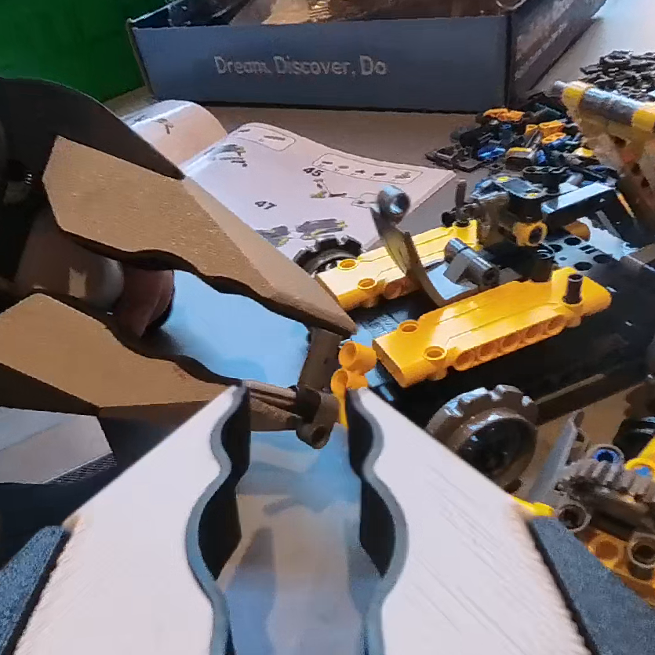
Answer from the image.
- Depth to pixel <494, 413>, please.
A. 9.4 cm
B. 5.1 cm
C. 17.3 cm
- C. 17.3 cm
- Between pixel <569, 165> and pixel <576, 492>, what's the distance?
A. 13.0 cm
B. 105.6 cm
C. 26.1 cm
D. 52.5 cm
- C. 26.1 cm
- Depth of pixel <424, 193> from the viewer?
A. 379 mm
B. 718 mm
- A. 379 mm
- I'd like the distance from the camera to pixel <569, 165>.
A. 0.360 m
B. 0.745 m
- A. 0.360 m
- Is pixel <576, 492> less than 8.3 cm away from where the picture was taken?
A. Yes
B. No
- B. No
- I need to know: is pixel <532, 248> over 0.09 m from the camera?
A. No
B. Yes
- B. Yes
